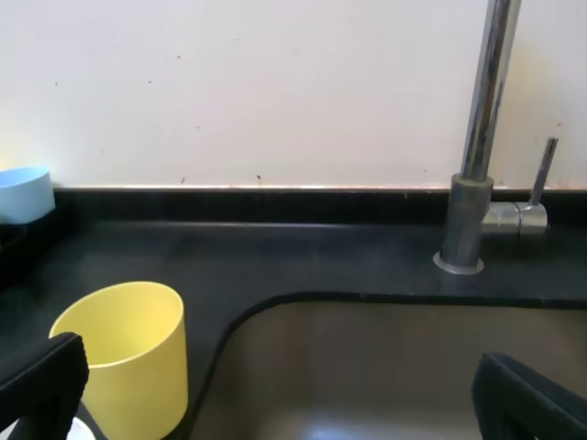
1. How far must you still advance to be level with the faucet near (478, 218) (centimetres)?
27.1 centimetres
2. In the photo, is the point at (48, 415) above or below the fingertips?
Below
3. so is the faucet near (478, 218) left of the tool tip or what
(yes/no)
No
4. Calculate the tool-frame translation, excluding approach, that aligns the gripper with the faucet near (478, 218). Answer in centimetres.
Right: 18.4 centimetres, then down: 9.9 centimetres
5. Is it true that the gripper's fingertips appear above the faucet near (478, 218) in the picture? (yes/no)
No
